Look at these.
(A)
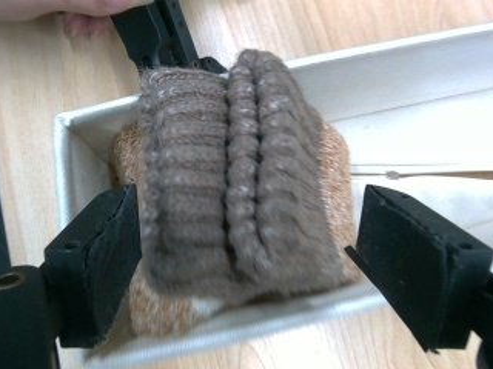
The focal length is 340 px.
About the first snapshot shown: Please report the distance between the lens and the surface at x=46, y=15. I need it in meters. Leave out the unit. 0.233
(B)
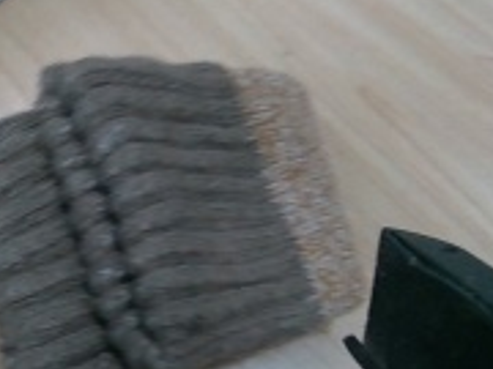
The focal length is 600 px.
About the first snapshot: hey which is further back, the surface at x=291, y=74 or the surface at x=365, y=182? surface at x=365, y=182
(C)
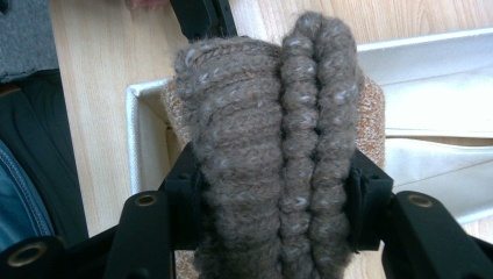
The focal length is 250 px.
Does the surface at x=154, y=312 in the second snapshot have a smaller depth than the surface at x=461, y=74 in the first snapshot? yes
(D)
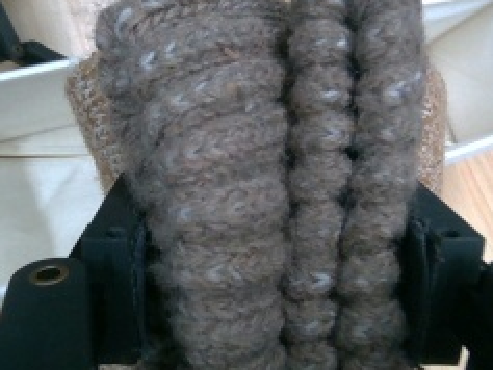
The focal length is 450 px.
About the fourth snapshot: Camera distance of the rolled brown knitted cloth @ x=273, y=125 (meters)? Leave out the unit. 0.077
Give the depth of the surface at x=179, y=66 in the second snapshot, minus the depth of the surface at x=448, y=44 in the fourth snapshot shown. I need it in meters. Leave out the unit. -0.197
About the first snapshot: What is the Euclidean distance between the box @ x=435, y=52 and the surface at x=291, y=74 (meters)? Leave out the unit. 0.079
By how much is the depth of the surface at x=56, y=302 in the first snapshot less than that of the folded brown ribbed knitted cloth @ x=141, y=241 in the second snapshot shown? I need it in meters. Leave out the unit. 0.074
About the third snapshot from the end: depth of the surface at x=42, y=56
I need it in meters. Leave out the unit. 0.245
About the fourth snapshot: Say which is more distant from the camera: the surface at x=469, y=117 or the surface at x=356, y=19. surface at x=469, y=117
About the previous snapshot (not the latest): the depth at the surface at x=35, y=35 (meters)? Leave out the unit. 0.778
